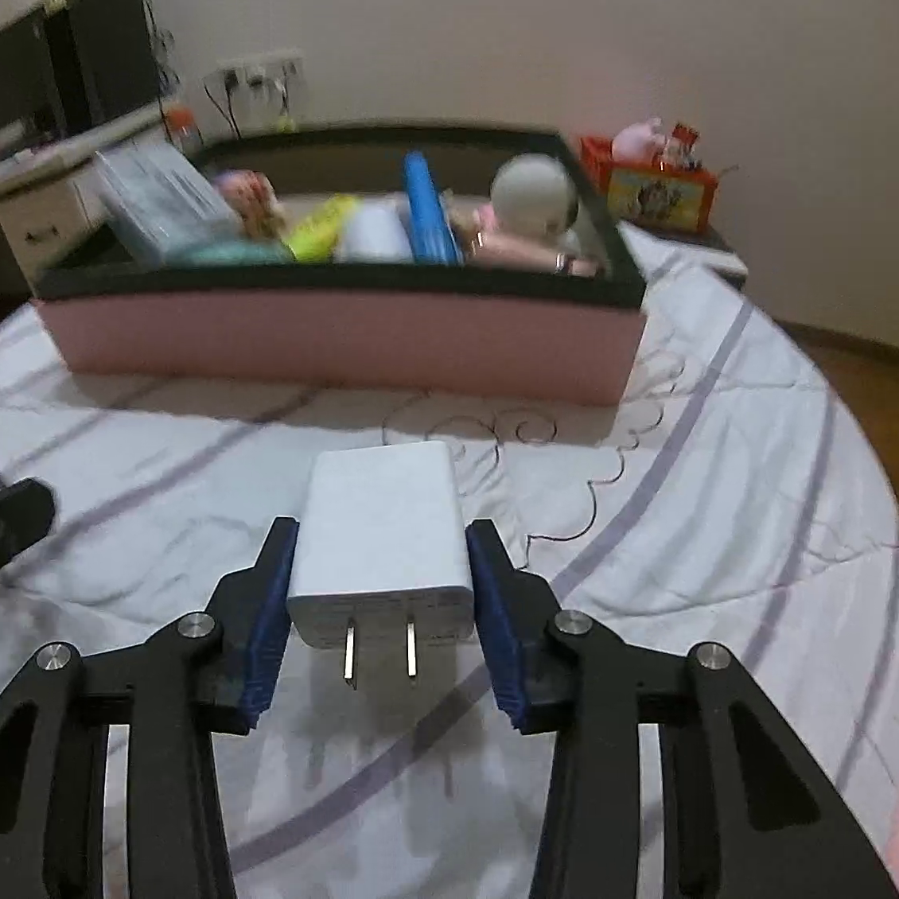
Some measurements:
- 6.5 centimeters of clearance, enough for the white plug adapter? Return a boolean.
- True
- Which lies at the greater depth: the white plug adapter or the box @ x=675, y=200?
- The box.
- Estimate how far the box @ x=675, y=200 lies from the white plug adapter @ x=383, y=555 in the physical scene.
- About 121.7 centimeters.
